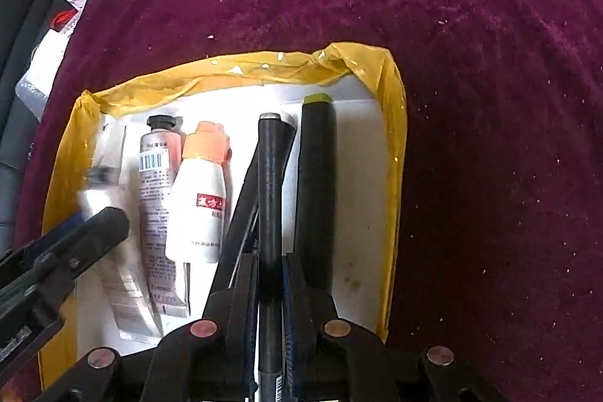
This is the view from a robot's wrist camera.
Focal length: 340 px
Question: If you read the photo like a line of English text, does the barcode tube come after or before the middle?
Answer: Before

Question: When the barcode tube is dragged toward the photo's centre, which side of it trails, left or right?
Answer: Left

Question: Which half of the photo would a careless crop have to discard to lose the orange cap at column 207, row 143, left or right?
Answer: Left

